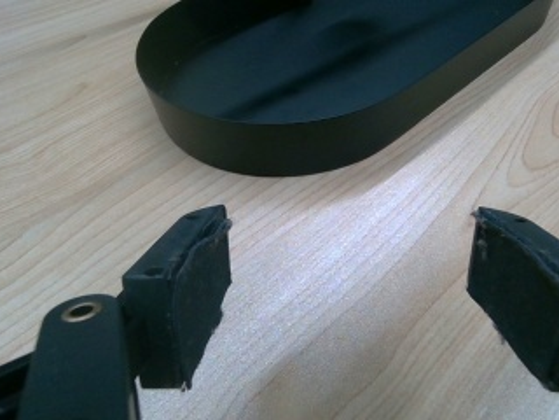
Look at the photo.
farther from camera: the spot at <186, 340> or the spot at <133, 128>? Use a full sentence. Of the spot at <186, 340> and the spot at <133, 128>, the one farther from the camera is the spot at <133, 128>.
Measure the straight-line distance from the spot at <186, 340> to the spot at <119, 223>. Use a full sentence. distance from the spot at <186, 340> to the spot at <119, 223> is roughly 4.2 inches
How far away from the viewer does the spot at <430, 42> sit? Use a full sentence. The picture puts the spot at <430, 42> at a depth of 9.2 inches.
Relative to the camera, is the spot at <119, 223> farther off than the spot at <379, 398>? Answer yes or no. Yes.
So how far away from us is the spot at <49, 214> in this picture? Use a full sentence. The distance between the lens and the spot at <49, 214> is 6.9 inches.
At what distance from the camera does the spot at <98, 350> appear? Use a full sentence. Along the camera's viewing axis, the spot at <98, 350> is 2.3 inches out.
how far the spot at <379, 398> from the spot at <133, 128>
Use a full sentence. A string stretched from the spot at <379, 398> to the spot at <133, 128> would measure 6.9 inches.
